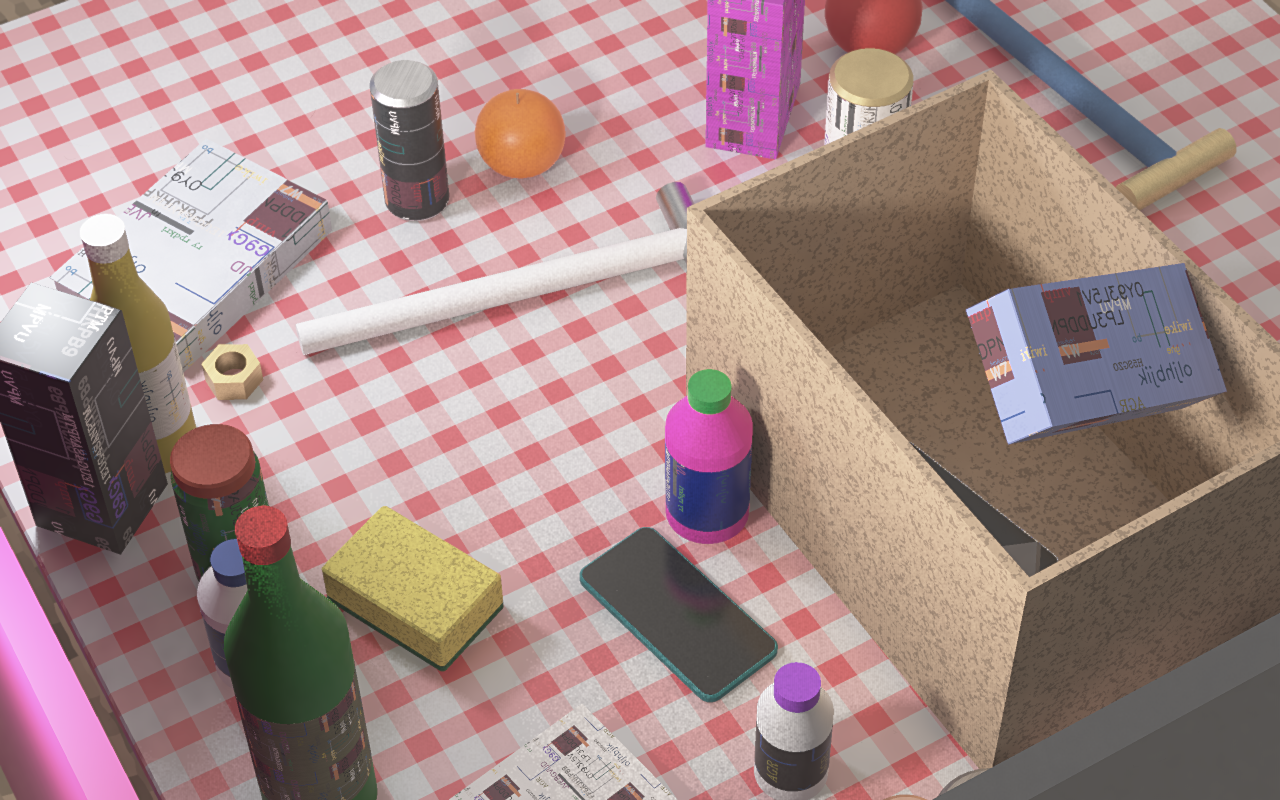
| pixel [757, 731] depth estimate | 1.56 meters |
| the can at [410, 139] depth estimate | 1.86 meters |
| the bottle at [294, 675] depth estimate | 1.43 meters |
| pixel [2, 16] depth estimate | 3.11 meters |
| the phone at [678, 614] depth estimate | 1.68 meters |
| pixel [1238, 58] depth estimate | 2.05 meters |
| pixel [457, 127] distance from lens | 2.01 meters |
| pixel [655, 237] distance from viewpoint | 1.89 meters |
